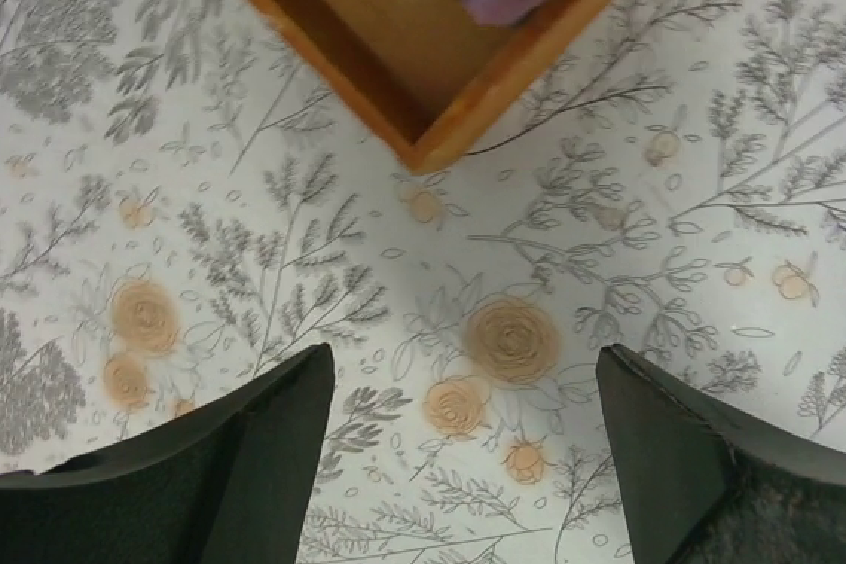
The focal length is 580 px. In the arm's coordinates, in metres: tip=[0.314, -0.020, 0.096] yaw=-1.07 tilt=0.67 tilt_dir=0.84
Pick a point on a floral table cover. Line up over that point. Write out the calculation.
Floral table cover: pixel (708, 194)
Spot straight below the gripper: (524, 280)
Error right in the picture: about 0.066 m
Error up in the picture: about 0.036 m
Picture right, in the arm's axes = (cos(yaw), sin(yaw)) = (cos(-1.07), sin(-1.07)) = (0.480, -0.877)
Picture up, in the arm's axes = (-sin(yaw), cos(yaw)) = (0.877, 0.480)
Move = error right * picture right + error up * picture up = 0.066 * (0.480, -0.877) + 0.036 * (0.877, 0.480) = (0.063, -0.041) m
Target = tip + move = (0.314, -0.020) + (0.063, -0.041) = (0.377, -0.061) m
Distance to move = sqrt(0.063^2 + (-0.041)^2) = 0.075 m
Lined up already (within 0.02 m)? 0.075 >= 0.02, so no
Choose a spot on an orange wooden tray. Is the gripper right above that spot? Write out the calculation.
Orange wooden tray: pixel (365, 8)
Spot straight below the gripper: (524, 280)
Error right in the picture: about -0.061 m
Error up in the picture: about 0.103 m
Picture right, in the arm's axes = (cos(yaw), sin(yaw)) = (cos(-1.07), sin(-1.07)) = (0.480, -0.877)
Picture up, in the arm's axes = (-sin(yaw), cos(yaw)) = (0.877, 0.480)
Move = error right * picture right + error up * picture up = -0.061 * (0.480, -0.877) + 0.103 * (0.877, 0.480) = (0.061, 0.103) m
Target = tip + move = (0.314, -0.020) + (0.061, 0.103) = (0.375, 0.083) m
Distance to move = sqrt(0.061^2 + 0.103^2) = 0.120 m
Lined up (within 0.02 m)? 0.120 >= 0.02, so no
